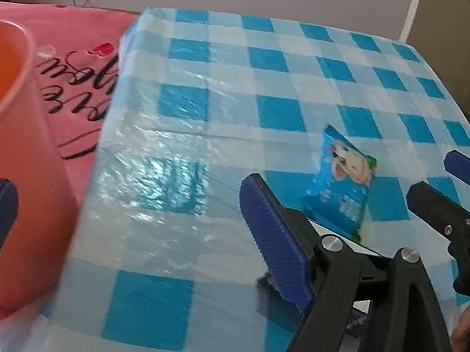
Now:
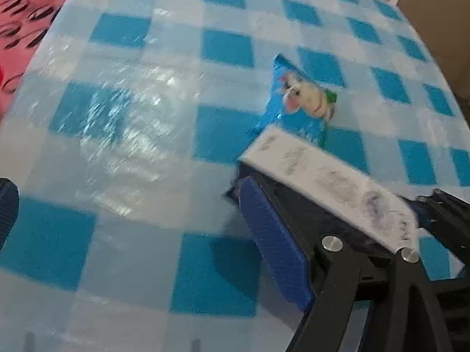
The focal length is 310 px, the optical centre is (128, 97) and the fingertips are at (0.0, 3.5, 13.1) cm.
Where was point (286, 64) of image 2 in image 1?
[333, 134]
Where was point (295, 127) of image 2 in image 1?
[342, 193]
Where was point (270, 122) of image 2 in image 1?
[321, 189]
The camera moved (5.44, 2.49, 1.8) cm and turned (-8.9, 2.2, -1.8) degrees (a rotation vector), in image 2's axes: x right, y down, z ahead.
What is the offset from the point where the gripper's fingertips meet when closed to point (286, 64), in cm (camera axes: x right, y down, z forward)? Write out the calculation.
Match in image 1: (333, 134)
Lens distortion: too large to triangulate
Depth by eye ≈ 25.8 cm
Right of the camera ≈ 14.6 cm
Down from the camera ≈ -3.1 cm
Offset = (right, down, depth) - fingertips = (14.6, -3.1, 25.8) - (0.0, 3.5, 13.1) = (14.6, -6.6, 12.7) cm
If I closed now, would that point be between the fingertips? no
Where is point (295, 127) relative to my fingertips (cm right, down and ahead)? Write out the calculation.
Match in image 1: (342, 193)
Lens distortion: too large to triangulate
Depth by eye ≈ 20.6 cm
Right of the camera ≈ 12.4 cm
Down from the camera ≈ 2.2 cm
Offset = (right, down, depth) - fingertips = (12.4, 2.2, 20.6) - (0.0, 3.5, 13.1) = (12.4, -1.3, 7.5) cm
If I closed now, would that point be between the fingertips? no
